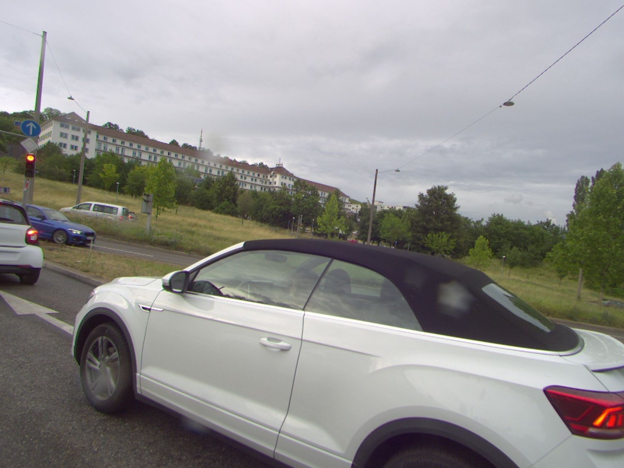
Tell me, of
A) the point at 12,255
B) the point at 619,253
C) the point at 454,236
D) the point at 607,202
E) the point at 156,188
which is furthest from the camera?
the point at 454,236

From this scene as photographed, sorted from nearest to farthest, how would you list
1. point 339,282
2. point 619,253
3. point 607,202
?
point 339,282 → point 619,253 → point 607,202

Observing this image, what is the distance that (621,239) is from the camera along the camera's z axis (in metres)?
25.5

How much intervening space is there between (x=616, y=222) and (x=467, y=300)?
101ft

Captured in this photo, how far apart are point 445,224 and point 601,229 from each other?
45.7 metres

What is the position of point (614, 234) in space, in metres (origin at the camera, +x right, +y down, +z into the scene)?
(21.65, 0.06, 26.56)

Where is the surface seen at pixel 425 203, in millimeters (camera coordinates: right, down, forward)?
(23505, -5976, 78680)

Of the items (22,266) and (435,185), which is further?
(435,185)

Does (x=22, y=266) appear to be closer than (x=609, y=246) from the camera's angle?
Yes

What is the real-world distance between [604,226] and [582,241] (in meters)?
2.11

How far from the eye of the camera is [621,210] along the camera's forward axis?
2684cm

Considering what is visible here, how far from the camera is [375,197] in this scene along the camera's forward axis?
44.2 m

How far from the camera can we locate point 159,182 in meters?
46.0

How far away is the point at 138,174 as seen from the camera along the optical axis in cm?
7949

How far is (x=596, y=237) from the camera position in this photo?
1022 inches

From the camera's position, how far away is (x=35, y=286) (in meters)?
7.46

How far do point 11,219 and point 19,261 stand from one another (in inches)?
61.0

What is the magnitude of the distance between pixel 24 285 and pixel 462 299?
27.1 ft

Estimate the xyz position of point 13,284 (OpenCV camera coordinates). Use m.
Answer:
(-5.48, 0.90, 7.31)

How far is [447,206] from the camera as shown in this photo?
75.7m

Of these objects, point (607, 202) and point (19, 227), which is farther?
point (607, 202)

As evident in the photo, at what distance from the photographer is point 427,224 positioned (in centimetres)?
7615

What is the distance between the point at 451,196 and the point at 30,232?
79.2m
